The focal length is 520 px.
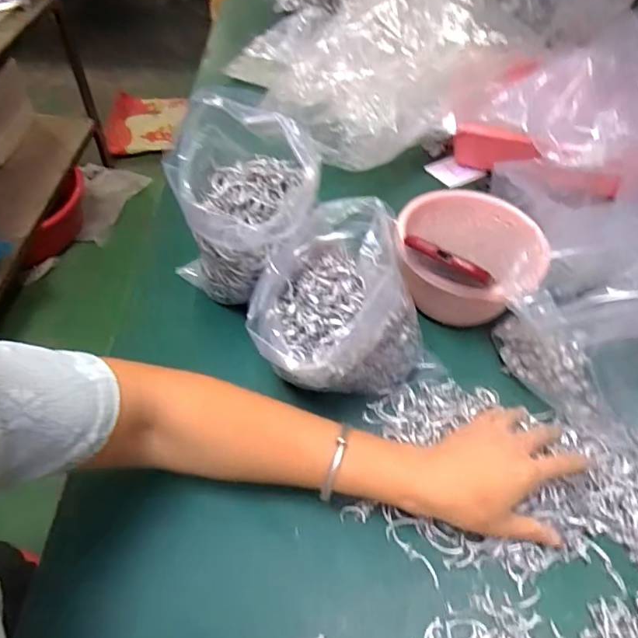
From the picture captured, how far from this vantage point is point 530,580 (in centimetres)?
40.5

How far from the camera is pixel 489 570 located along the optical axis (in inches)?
16.03

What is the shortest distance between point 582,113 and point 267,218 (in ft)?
1.340

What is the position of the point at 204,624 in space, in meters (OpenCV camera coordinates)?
(-0.081, 0.216, 0.371)

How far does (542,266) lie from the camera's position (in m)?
0.491

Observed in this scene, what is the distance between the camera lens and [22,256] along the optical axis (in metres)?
1.406

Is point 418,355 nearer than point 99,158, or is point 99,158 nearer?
point 418,355

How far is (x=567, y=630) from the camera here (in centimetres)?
38.5

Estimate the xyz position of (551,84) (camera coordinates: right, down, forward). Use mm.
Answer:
(270, -273, 611)

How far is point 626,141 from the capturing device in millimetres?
576

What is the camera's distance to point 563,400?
49.8 cm

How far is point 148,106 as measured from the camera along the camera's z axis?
2.031m

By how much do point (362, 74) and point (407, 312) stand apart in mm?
371

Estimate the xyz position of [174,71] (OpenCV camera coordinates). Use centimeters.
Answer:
(-59.1, -100.8, 208.2)

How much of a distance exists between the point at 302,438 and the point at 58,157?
1.587m

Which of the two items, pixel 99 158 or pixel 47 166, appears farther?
pixel 99 158

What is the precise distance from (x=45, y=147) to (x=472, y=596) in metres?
1.714

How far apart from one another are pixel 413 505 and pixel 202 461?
15.3 centimetres

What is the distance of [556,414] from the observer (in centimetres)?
49.4

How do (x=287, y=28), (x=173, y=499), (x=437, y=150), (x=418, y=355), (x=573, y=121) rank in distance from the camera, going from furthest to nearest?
(x=287, y=28)
(x=437, y=150)
(x=573, y=121)
(x=418, y=355)
(x=173, y=499)

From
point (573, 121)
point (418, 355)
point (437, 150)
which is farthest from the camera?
point (437, 150)

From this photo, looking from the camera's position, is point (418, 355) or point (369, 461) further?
point (418, 355)

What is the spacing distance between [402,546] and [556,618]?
117 mm
